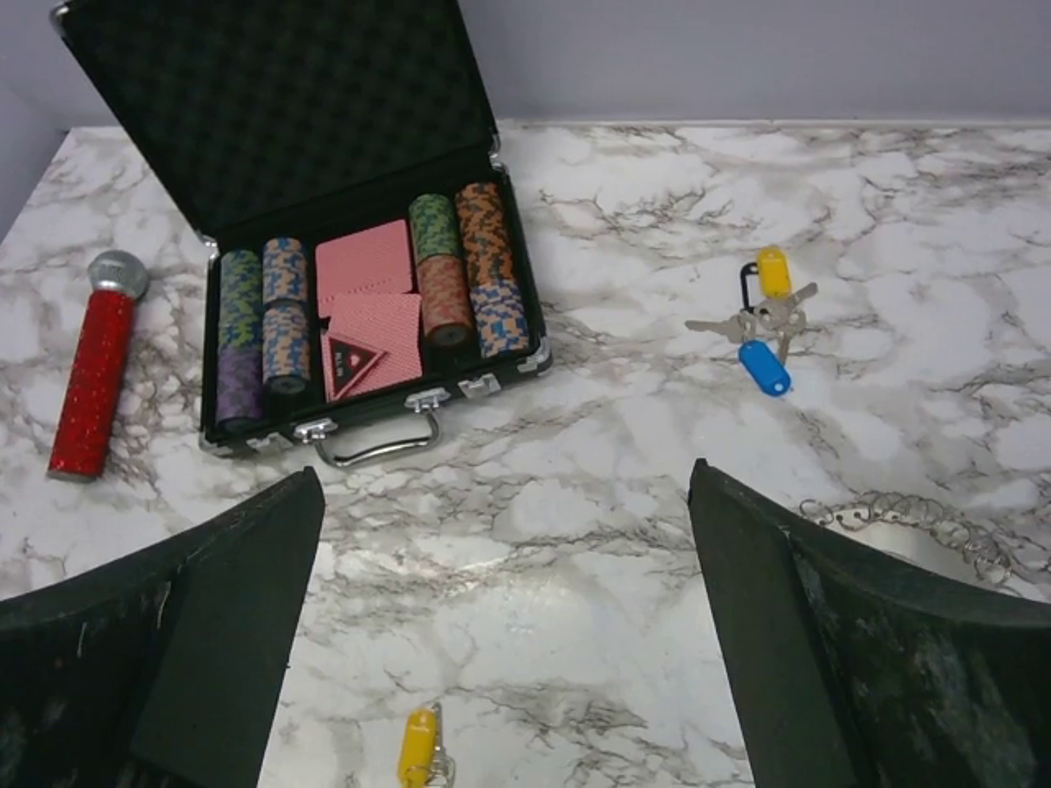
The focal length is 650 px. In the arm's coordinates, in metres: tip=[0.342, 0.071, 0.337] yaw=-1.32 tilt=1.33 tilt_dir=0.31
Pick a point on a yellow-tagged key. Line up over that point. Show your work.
Yellow-tagged key: at (775, 283)
Going straight down, the gripper lands at: (626, 629)
Offset right in the picture ≈ 0.136 m
Offset up in the picture ≈ 0.252 m
Picture right, in the arm's axes = (cos(yaw), sin(yaw)) = (cos(-1.32), sin(-1.32)) = (0.248, -0.969)
Picture up, in the arm's axes = (-sin(yaw), cos(yaw)) = (0.969, 0.248)
Move = offset right × picture right + offset up × picture up = 0.136 × (0.248, -0.969) + 0.252 × (0.969, 0.248) = (0.278, -0.069) m
New position = tip + move = (0.342, 0.071) + (0.278, -0.069) = (0.620, 0.002) m
Distance to move = √(0.278² + (-0.069)²) = 0.286 m
Already lined up (within 0.02 m)? 0.286 ≥ 0.02, so no
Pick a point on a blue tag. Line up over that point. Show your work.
Blue tag: at (757, 357)
Going straight down, the gripper lands at: (626, 629)
Offset right in the picture ≈ 0.112 m
Offset up in the picture ≈ 0.189 m
Picture right, in the arm's axes = (cos(yaw), sin(yaw)) = (cos(-1.32), sin(-1.32)) = (0.248, -0.969)
Picture up, in the arm's axes = (-sin(yaw), cos(yaw)) = (0.969, 0.248)
Move = offset right × picture right + offset up × picture up = 0.112 × (0.248, -0.969) + 0.189 × (0.969, 0.248) = (0.211, -0.062) m
New position = tip + move = (0.342, 0.071) + (0.211, -0.062) = (0.553, 0.009) m
Distance to move = √(0.211² + (-0.062)²) = 0.220 m
Already lined up (within 0.02 m)? 0.220 ≥ 0.02, so no
